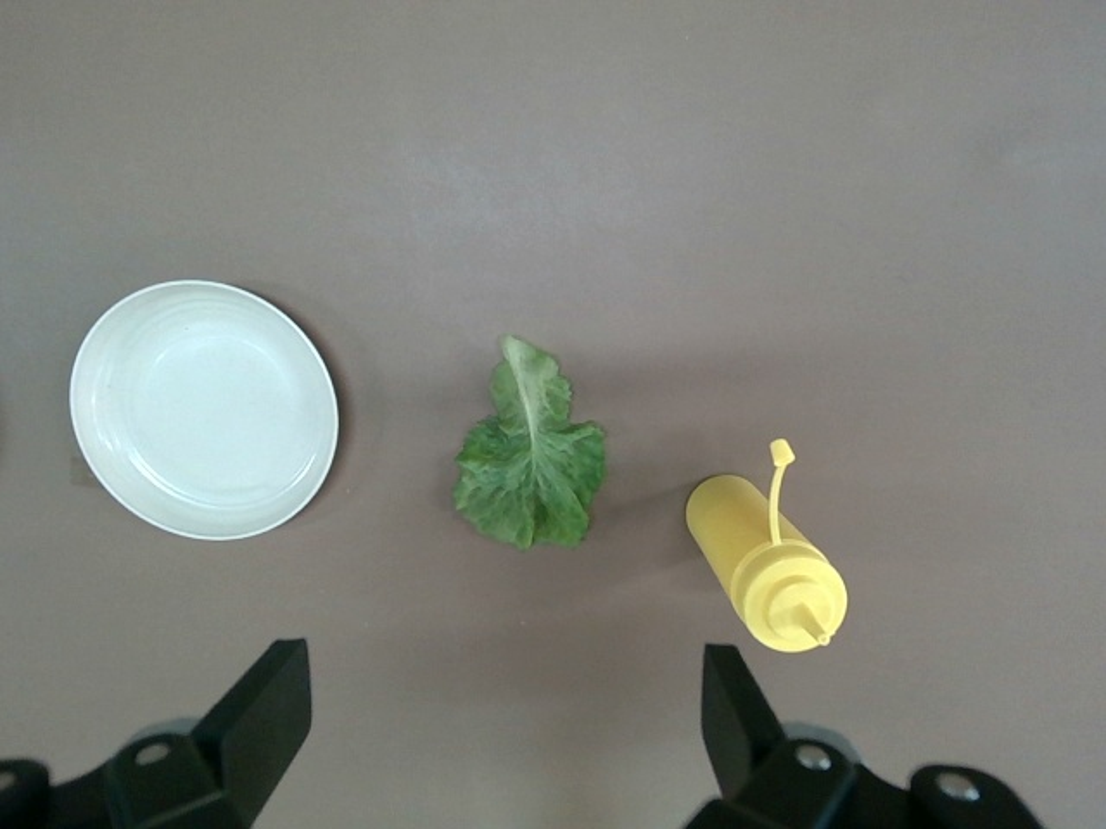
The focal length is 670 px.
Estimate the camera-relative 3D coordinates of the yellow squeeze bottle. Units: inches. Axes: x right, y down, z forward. (5.1, 3.9, 14.9)
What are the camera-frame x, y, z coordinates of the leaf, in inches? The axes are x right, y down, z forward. (-0.8, 1.5, 20.4)
